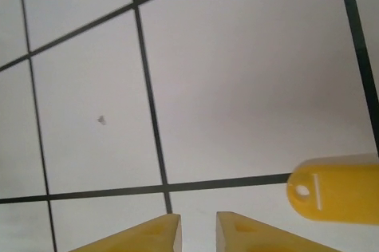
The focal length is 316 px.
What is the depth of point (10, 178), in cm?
23.6
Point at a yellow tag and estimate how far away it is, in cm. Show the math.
Position in the image: (352, 194)
Opposite edges: (358, 223), (363, 163)
Size in the image = sqrt((363 - 358)^2 + (223 - 163)^2) = 60 px
Actual size ≈ 2.2 cm
Distance from the camera = focal length * actual size / size in the image = 316 * 2.2 / 60 = 11.6 cm
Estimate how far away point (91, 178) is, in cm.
19.1
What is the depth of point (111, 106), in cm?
18.2
